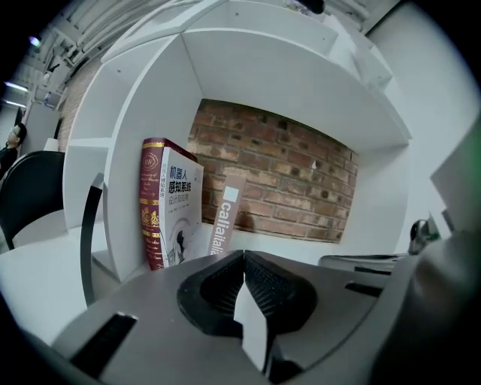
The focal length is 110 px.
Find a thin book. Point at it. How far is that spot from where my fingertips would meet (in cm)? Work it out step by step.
Where the fingertips would meet: at (249, 245), depth ≈ 11.0 cm
Thin book: at (224, 219), depth ≈ 17.0 cm
Ahead = object depth - fingertip depth = 17.0 - 11.0 = 6.0 cm
Right of the fingertips ≈ -3.4 cm
Down from the fingertips ≈ -1.3 cm
Straight-line distance = sqrt(ahead^2 + right^2 + down^2) = sqrt(6.0^2 + (-3.4)^2 + (-1.3)^2) = 7.0 cm
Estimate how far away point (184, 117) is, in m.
0.261
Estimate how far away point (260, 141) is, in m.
0.414
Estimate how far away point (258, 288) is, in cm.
8.0
